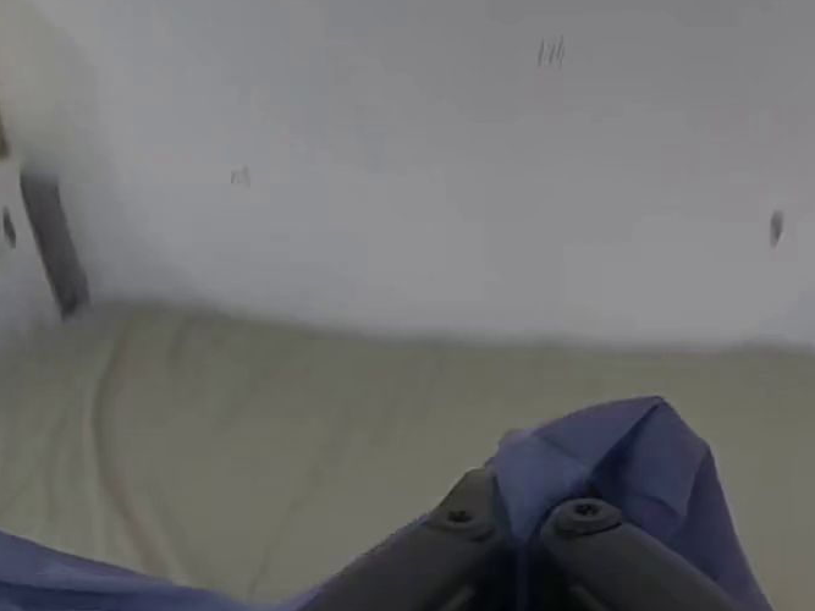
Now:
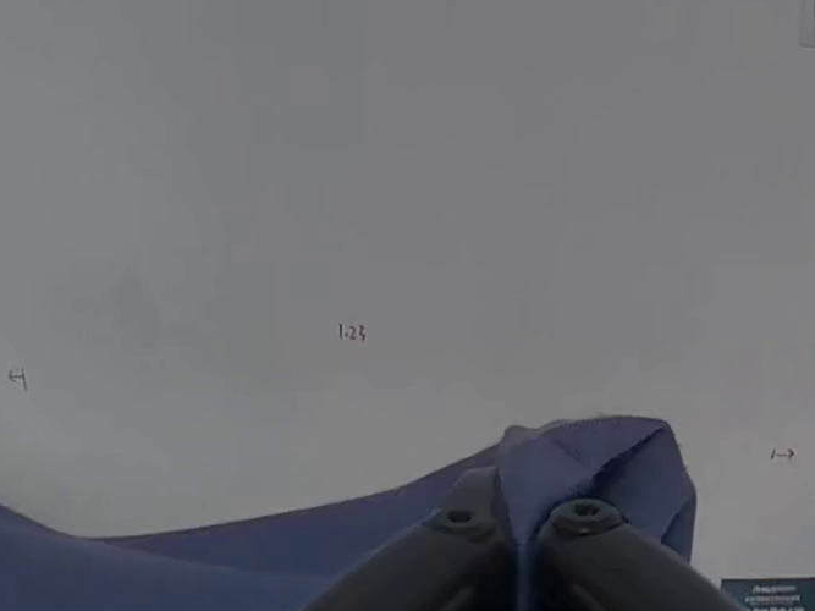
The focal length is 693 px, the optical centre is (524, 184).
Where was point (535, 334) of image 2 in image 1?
[715, 27]
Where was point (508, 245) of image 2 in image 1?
out of view
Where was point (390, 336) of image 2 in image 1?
[586, 50]
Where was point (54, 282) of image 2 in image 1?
[271, 78]
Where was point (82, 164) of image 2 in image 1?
out of view
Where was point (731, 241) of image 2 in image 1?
out of view
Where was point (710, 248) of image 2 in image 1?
out of view
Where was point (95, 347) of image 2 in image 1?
[317, 125]
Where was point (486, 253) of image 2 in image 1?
out of view
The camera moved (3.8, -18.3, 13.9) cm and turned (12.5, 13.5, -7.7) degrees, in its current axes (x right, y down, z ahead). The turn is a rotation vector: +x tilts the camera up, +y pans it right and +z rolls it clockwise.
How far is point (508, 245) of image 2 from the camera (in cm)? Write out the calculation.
Same point in image 1: out of view, so can't triangulate
Depth by eye ≈ 88.7 cm
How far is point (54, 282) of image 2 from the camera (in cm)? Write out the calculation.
Same point in image 1: (271, 78)
Lens distortion: too large to triangulate
Depth by eye ≈ 95.6 cm
